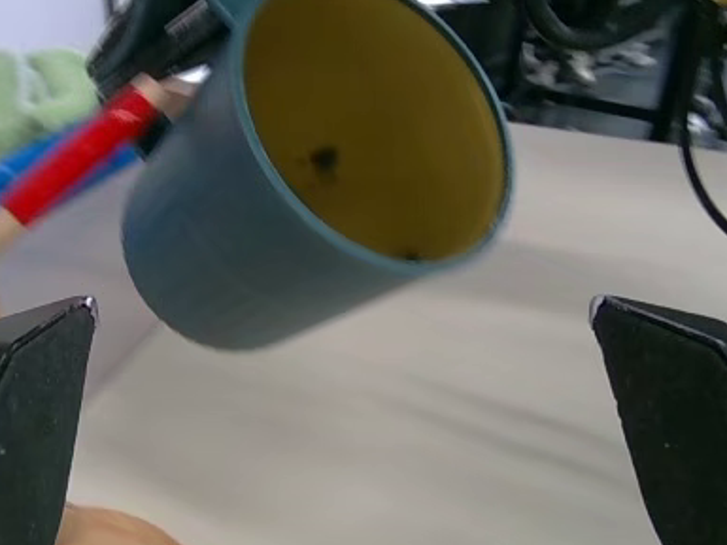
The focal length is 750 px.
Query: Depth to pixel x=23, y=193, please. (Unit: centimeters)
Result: Estimated at 18.4 cm.
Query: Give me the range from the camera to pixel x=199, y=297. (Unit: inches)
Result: Looks like 7.7 in.
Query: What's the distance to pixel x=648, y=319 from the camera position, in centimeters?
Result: 9.3 cm.
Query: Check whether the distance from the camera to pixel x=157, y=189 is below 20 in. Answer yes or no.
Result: yes
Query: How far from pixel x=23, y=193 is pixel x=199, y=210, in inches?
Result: ~1.9 in
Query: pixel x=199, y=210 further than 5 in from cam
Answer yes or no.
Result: yes
